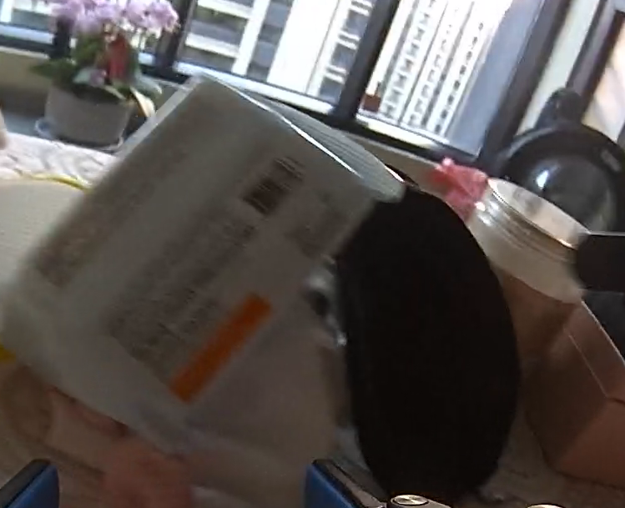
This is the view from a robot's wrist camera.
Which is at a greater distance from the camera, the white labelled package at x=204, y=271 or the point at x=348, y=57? point at x=348, y=57
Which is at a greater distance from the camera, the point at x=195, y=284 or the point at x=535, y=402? point at x=535, y=402
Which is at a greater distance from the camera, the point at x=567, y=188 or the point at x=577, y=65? point at x=577, y=65
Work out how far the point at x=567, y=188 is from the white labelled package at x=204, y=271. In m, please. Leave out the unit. 1.79
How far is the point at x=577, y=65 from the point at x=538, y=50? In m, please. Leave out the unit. 0.21
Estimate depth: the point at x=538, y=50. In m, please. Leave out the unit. 2.33
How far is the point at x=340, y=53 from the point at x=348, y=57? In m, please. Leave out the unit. 0.04
